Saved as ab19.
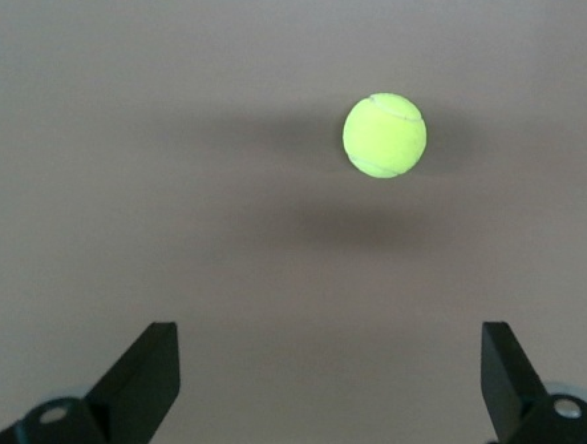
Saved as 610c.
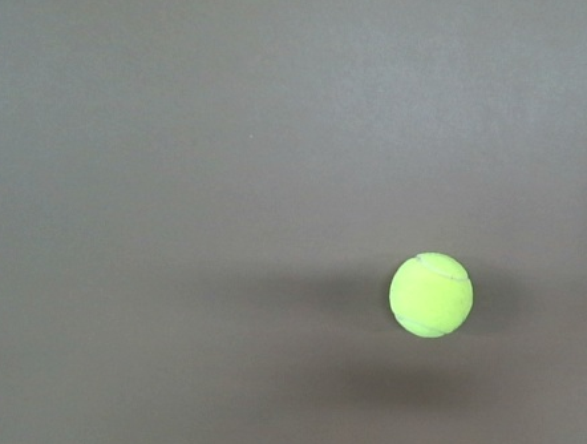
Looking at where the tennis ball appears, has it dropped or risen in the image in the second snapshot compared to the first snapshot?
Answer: dropped
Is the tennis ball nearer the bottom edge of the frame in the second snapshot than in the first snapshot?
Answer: yes
